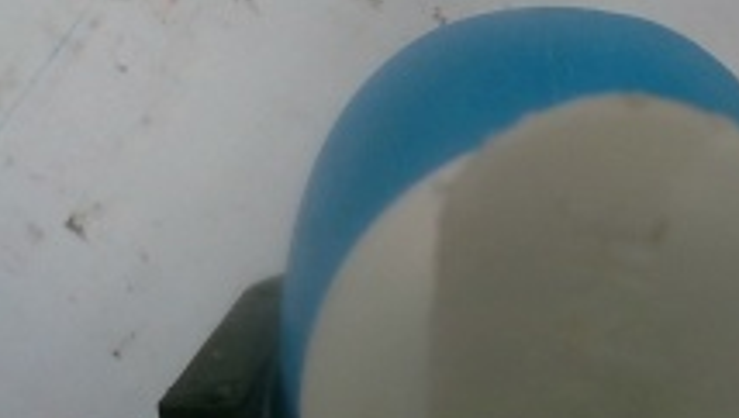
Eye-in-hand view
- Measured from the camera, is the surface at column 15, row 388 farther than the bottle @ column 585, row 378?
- Yes.
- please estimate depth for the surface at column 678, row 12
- About 22.3 cm.
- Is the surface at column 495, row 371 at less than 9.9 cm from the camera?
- Yes.
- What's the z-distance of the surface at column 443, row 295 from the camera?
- About 6.0 cm.
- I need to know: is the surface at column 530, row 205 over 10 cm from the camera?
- No.
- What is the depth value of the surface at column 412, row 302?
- About 6.1 cm.
